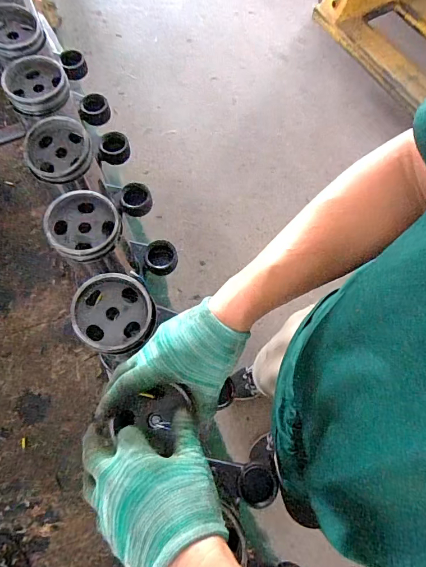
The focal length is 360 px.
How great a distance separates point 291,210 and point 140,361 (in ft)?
4.240

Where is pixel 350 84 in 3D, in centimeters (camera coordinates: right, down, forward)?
(62.8, -90.9, 165.9)

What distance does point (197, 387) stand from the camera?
37.1cm

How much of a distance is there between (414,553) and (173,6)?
7.334 feet

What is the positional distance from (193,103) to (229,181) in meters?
0.416

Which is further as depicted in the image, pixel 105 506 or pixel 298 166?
pixel 298 166

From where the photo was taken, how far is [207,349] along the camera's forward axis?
1.168 feet

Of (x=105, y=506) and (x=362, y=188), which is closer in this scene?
(x=105, y=506)

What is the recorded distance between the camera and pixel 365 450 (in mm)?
266

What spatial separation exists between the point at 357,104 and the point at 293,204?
56.3 cm

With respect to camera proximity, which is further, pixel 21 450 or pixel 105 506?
pixel 21 450

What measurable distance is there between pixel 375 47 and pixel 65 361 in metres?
1.907

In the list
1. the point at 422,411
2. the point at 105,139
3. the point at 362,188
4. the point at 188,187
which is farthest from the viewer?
the point at 188,187

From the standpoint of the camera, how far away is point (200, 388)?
1.214 feet

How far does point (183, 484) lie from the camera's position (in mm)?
294

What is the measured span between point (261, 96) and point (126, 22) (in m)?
0.781

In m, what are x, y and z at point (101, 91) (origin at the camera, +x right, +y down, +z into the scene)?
(-0.507, -0.878, 1.658)

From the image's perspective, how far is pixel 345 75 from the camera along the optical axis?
1678mm

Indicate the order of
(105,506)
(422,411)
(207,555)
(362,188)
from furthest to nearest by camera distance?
1. (362,188)
2. (105,506)
3. (207,555)
4. (422,411)

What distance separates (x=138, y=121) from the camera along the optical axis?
5.307ft

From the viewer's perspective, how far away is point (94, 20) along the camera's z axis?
1822mm

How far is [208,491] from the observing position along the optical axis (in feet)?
0.973

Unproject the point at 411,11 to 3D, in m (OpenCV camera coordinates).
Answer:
(0.933, -1.281, 1.710)
